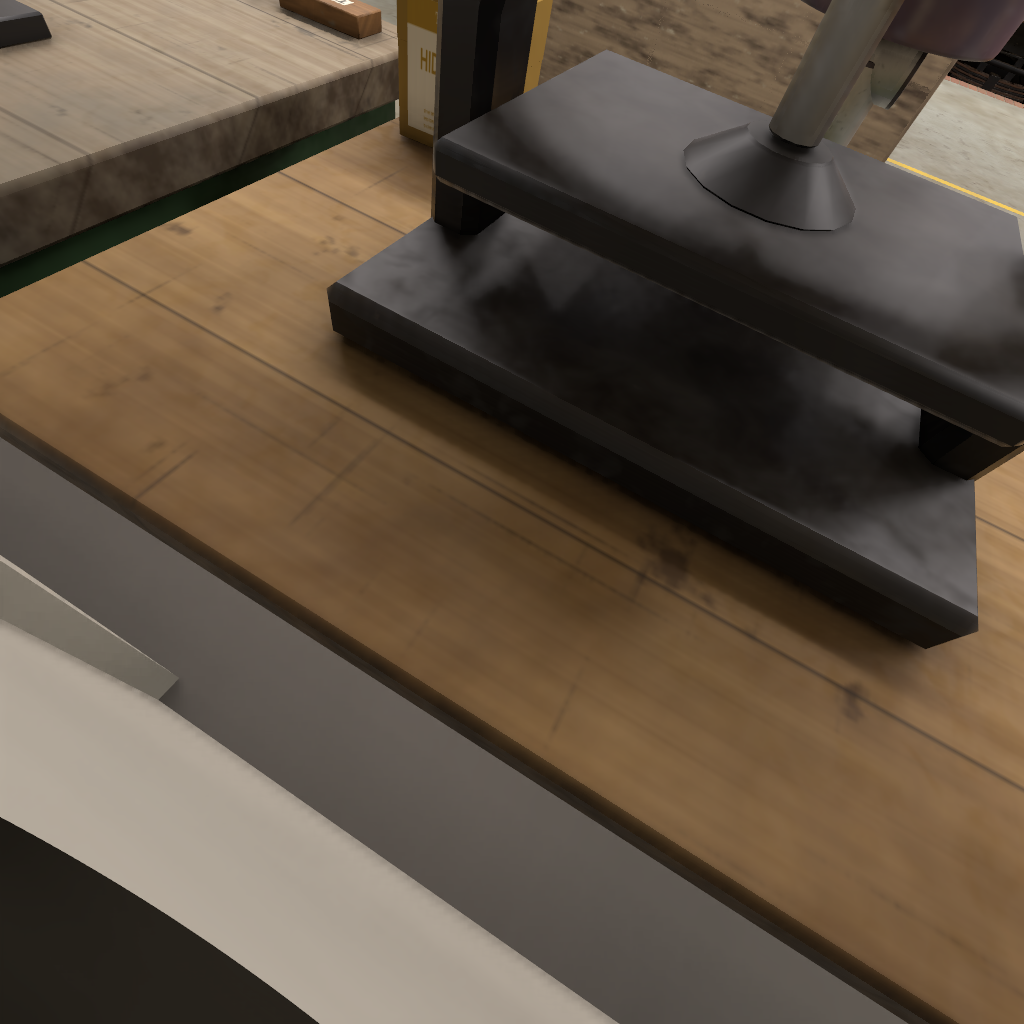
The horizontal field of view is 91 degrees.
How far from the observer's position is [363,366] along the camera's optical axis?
33.1 centimetres

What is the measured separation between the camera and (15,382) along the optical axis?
280 millimetres

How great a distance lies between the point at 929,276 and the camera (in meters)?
0.251

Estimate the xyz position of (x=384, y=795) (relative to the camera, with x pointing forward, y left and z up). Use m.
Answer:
(0.078, 0.020, -0.044)

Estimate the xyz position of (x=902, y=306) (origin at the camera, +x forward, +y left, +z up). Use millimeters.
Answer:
(230, -179, 94)

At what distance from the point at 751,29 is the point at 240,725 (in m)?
2.854

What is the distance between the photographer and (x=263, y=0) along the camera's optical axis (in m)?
0.641

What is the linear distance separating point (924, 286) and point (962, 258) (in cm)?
5.4

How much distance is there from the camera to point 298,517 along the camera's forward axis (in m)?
0.266

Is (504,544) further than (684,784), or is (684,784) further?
(504,544)

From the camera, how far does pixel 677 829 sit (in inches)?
8.56

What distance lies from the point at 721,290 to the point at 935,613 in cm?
20.0

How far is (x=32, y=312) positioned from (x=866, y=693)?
1.748 feet

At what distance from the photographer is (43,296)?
0.317 meters

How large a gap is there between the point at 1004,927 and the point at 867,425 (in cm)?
25.9

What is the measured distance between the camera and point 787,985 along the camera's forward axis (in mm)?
74

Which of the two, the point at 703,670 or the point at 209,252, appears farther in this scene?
the point at 209,252

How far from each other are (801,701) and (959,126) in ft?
19.280

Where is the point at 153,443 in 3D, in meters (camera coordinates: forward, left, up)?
(0.275, 0.196, 0.037)

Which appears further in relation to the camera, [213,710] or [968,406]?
[968,406]

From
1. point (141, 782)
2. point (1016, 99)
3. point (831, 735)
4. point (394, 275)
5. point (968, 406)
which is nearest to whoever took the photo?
point (141, 782)

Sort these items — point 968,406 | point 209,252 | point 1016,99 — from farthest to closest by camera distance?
point 1016,99 → point 209,252 → point 968,406

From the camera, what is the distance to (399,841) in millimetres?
75
